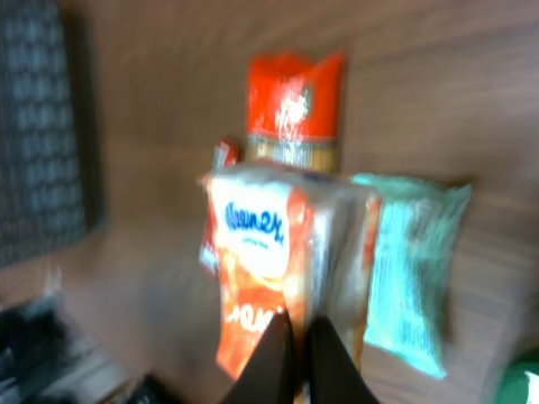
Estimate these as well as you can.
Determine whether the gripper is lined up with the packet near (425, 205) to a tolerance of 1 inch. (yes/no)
No
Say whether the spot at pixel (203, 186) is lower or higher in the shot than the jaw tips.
Higher
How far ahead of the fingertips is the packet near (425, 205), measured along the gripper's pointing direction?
5.5 inches
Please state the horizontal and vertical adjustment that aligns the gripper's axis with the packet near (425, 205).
Right by 3.0 inches / down by 1.2 inches
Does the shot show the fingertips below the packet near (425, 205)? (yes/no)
Yes
